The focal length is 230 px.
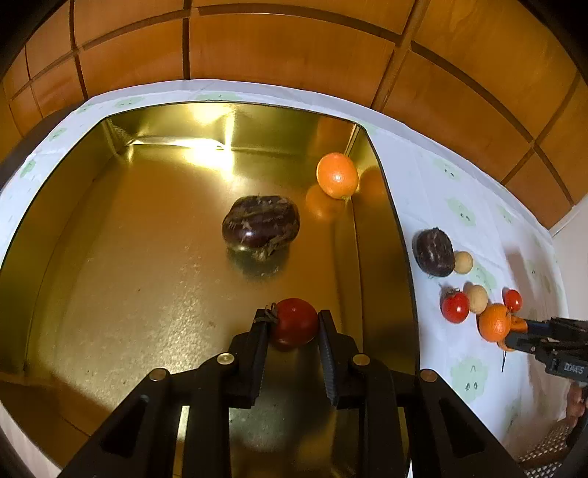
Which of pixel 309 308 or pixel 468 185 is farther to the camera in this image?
pixel 468 185

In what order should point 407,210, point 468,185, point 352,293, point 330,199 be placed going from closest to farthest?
point 352,293
point 330,199
point 407,210
point 468,185

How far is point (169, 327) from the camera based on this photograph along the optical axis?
121 mm

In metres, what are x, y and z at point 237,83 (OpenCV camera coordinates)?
(-0.095, -0.299, 0.299)

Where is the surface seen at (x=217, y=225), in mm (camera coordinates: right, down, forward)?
(-55, -22, 159)

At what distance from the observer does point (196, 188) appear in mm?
172

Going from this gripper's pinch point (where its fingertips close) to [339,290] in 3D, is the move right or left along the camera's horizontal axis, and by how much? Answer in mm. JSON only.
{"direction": "right", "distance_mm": 33}

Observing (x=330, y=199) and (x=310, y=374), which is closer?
(x=310, y=374)

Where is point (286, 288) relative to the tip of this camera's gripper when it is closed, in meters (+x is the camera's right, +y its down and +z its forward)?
(-0.004, -0.014, 0.016)

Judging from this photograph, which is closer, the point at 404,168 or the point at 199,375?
the point at 199,375

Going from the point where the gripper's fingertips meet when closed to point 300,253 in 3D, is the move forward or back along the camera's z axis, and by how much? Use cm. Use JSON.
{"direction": "forward", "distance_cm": 3.0}

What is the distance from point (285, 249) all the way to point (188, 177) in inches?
4.34

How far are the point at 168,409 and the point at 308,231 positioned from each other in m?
0.14

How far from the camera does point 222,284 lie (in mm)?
140

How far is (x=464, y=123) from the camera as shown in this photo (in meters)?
0.29

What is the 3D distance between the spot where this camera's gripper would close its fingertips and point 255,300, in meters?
0.03

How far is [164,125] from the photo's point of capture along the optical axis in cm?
17.6

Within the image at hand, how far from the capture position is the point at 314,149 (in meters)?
0.20

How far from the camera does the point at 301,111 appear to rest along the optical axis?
168 mm

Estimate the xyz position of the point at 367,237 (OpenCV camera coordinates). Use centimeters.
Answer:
(5.3, -1.3, 15.3)

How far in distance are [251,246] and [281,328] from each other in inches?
1.80

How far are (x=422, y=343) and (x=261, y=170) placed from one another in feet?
0.66

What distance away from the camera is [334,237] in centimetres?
17.1

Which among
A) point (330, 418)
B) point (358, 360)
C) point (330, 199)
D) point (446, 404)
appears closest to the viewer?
point (446, 404)

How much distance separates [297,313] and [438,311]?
0.439 ft

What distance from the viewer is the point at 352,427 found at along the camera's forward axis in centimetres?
10.9
